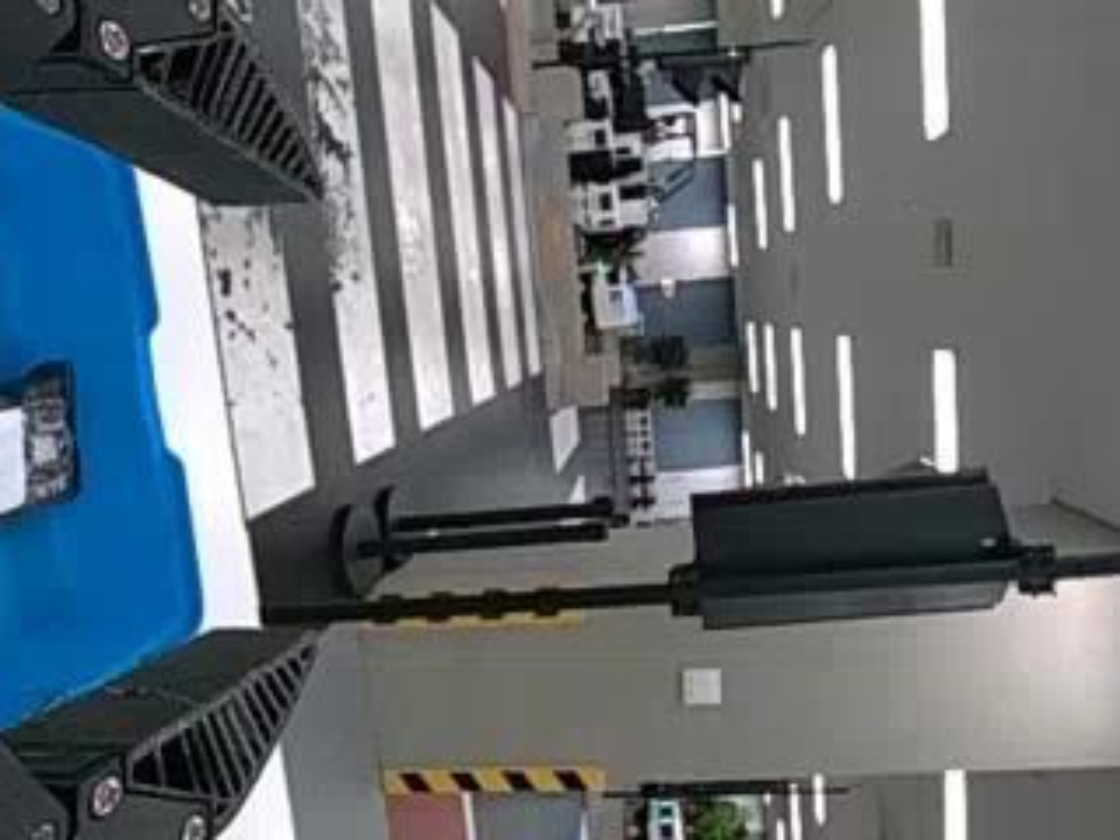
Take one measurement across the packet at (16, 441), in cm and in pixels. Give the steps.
Real size ≈ 6.9 cm
Edge pixels: (14, 388), (21, 514)
Size in pixels = √((21 − 14)² + (514 − 388)²) = 126 px
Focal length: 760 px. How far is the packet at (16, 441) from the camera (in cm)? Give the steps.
Depth = focal length × real size / size in pixels = 760 × 6.9 / 126 = 41.6 cm
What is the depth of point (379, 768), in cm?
268.0
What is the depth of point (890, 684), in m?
2.476
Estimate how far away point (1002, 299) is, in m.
3.518
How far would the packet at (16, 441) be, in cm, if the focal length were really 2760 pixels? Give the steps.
Depth = focal length × real size / size in pixels = 2760 × 6.9 / 126 = 151.1 cm
